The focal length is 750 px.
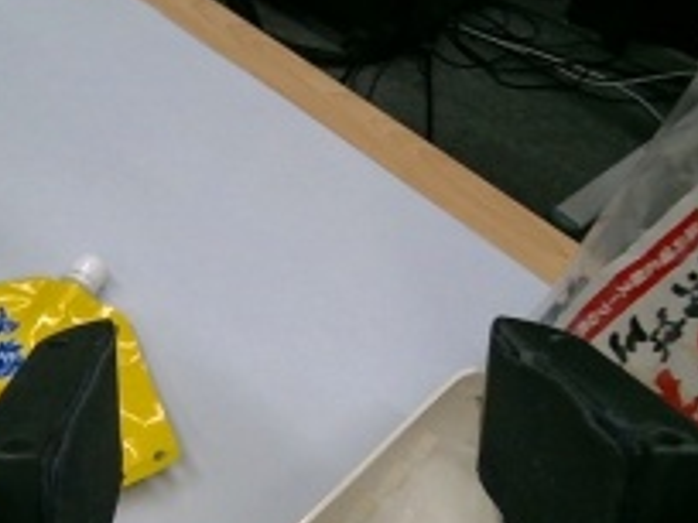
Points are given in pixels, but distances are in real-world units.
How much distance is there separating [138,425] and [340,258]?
0.589ft

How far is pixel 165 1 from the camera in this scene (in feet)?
2.177

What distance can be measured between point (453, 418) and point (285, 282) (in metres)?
0.133

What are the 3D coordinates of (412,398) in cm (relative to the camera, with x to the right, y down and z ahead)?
(3.4, 7.7, 42.0)

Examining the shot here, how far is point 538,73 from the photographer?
2003mm

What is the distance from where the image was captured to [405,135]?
0.610 m

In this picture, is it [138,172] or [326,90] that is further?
[326,90]

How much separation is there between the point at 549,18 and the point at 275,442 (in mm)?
2070

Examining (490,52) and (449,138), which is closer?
(449,138)

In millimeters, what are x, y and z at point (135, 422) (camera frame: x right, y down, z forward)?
(-106, 80, 355)

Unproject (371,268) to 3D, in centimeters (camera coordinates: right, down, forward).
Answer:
(1.2, 0.5, 48.0)

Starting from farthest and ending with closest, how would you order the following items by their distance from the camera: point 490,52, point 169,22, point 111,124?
1. point 490,52
2. point 169,22
3. point 111,124

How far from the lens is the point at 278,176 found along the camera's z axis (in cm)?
51.9

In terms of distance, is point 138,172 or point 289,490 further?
point 138,172

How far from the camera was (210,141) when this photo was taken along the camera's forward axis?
52.9cm

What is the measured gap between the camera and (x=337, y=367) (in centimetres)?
42.2

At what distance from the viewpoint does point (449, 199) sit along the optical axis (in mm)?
559

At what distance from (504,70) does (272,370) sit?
5.641ft

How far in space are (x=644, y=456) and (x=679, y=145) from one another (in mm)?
216

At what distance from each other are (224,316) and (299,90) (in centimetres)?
25.0

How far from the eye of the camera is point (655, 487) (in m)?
0.072

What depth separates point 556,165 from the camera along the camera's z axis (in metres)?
1.764

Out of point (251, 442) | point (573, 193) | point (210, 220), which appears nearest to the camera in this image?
point (251, 442)
